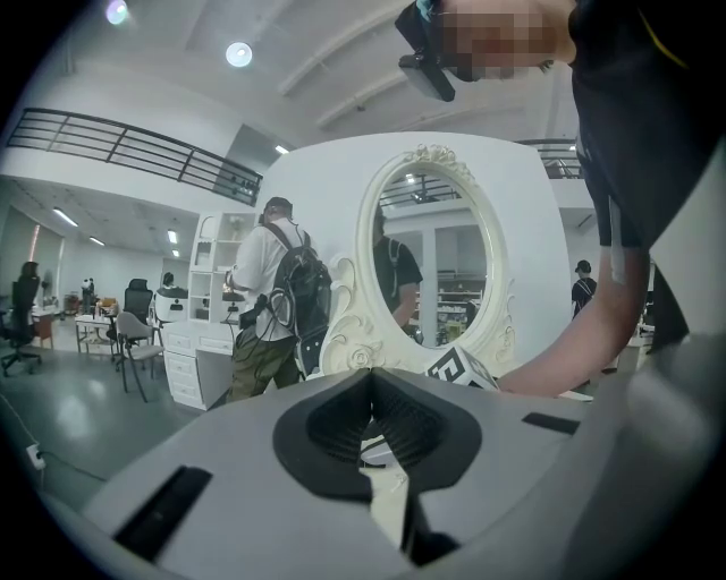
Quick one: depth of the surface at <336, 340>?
Around 60.3 cm.

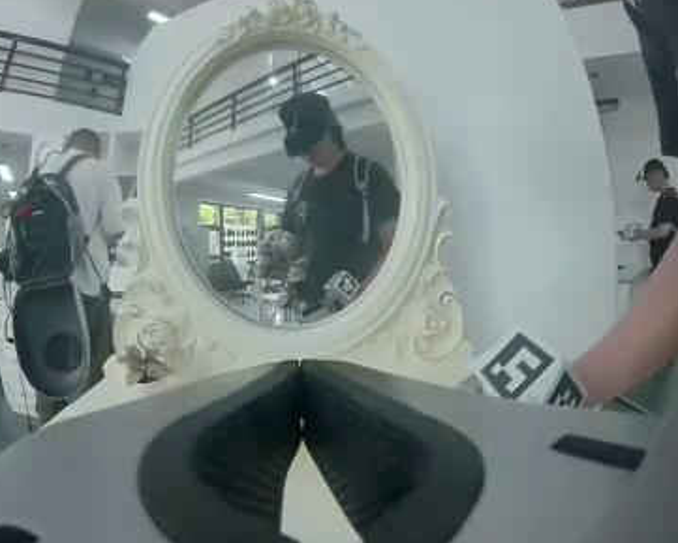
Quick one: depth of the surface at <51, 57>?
Around 275.2 cm.

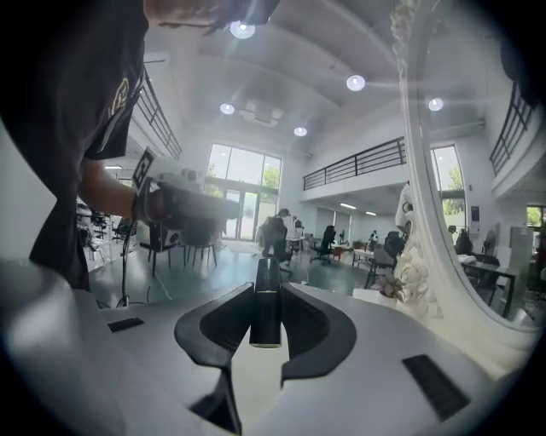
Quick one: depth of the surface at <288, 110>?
Around 614.3 cm.

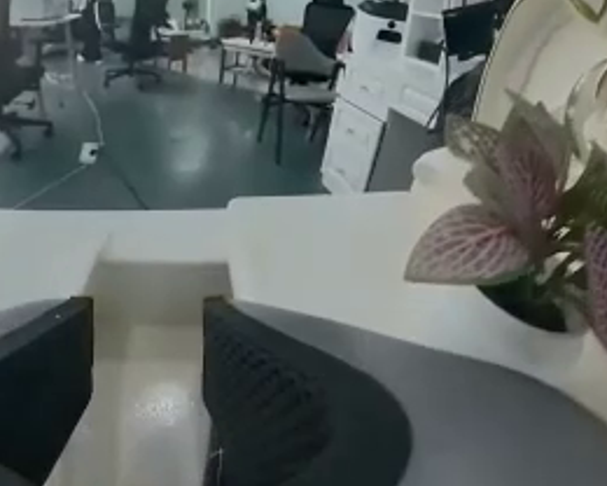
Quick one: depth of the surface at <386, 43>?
Around 306.8 cm.

